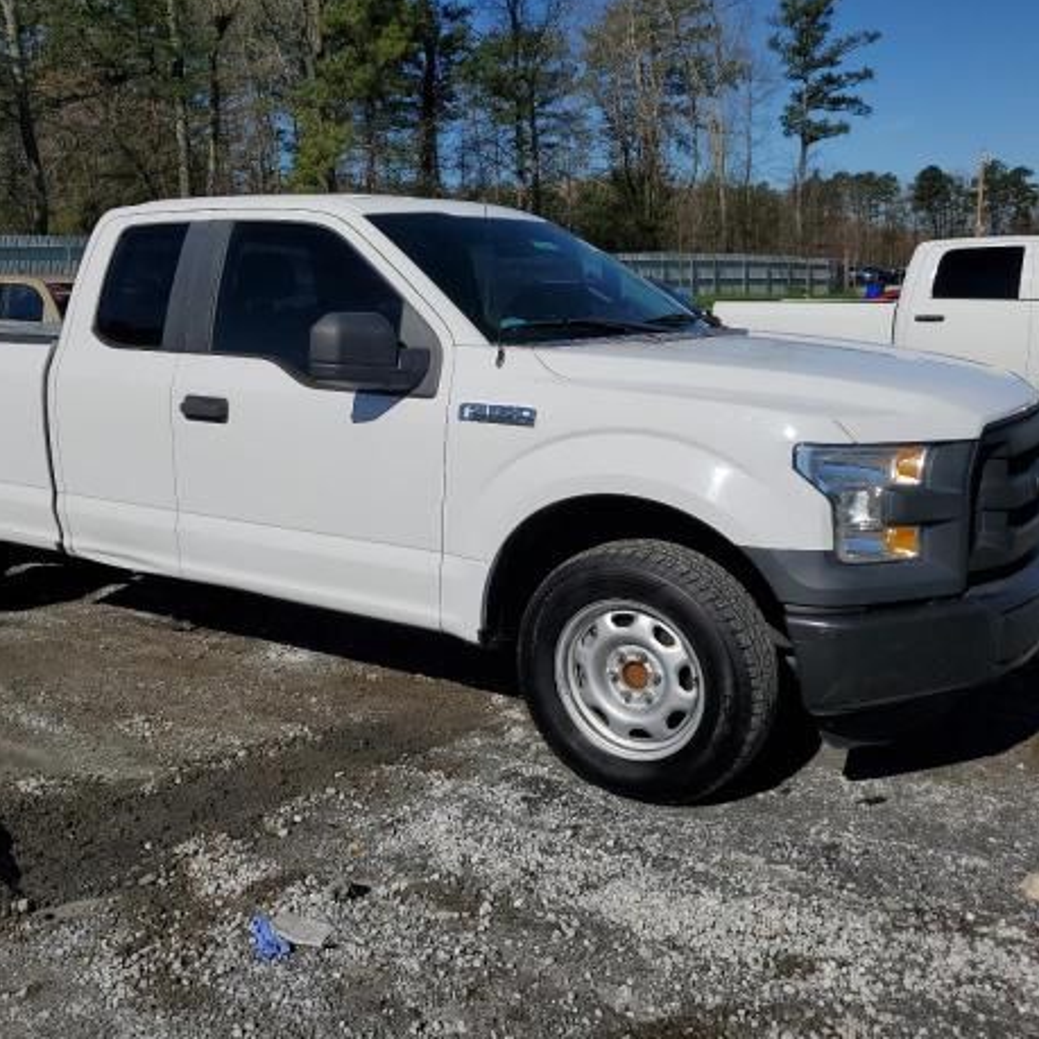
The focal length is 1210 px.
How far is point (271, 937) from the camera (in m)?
3.104
